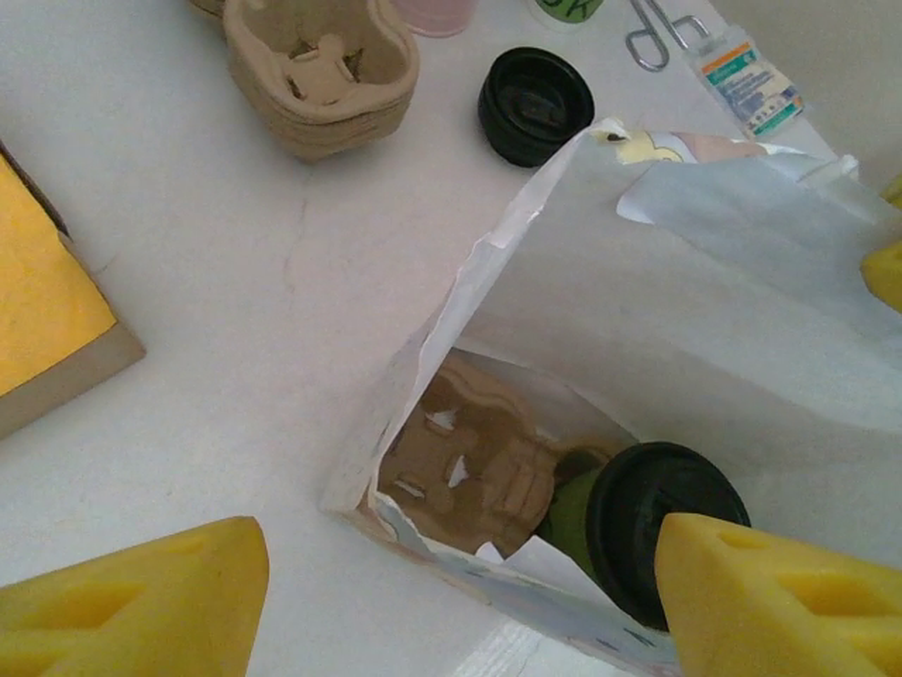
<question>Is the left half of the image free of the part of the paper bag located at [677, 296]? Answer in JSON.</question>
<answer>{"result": "yes"}</answer>
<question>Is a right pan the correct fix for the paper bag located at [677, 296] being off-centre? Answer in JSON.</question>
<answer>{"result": "yes"}</answer>
